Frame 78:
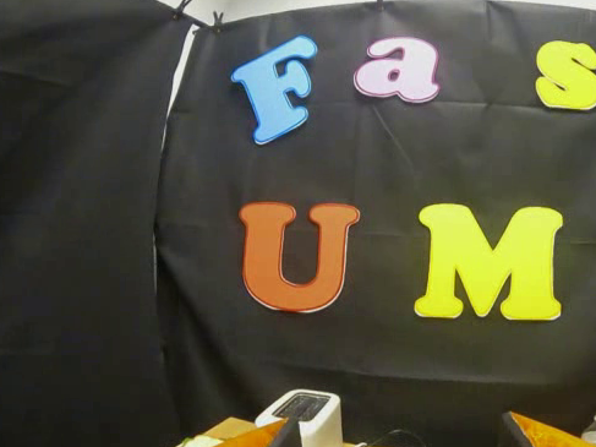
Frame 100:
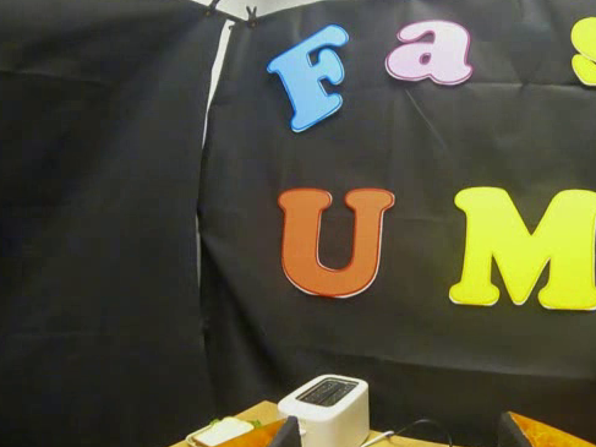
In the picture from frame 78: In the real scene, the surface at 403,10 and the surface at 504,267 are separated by 84.0 cm, point to point.
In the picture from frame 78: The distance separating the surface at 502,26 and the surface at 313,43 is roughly 52.2 cm.
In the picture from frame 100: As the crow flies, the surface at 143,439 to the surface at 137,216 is 67.7 cm.
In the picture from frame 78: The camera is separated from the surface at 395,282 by 84.6 cm.
